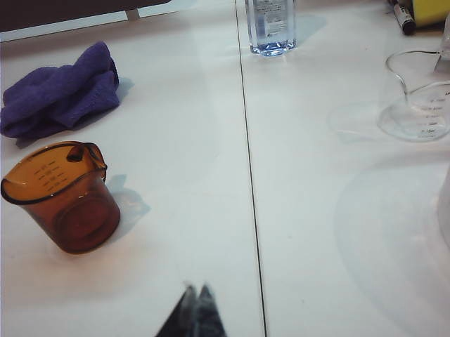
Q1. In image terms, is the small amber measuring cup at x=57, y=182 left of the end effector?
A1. yes

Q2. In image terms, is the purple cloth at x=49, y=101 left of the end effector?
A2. yes

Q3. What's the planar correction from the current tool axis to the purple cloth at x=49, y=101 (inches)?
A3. left: 7.3 inches and down: 1.4 inches

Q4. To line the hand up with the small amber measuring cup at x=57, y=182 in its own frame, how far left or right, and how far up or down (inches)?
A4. left: 4.7 inches and down: 2.0 inches

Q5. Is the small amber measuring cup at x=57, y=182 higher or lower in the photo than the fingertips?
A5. higher

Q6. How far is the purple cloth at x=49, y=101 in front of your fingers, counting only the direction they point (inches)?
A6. 10.2 inches

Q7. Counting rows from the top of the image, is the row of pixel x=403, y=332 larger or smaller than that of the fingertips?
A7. larger

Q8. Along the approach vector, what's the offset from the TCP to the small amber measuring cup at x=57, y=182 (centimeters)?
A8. 13.2 centimeters

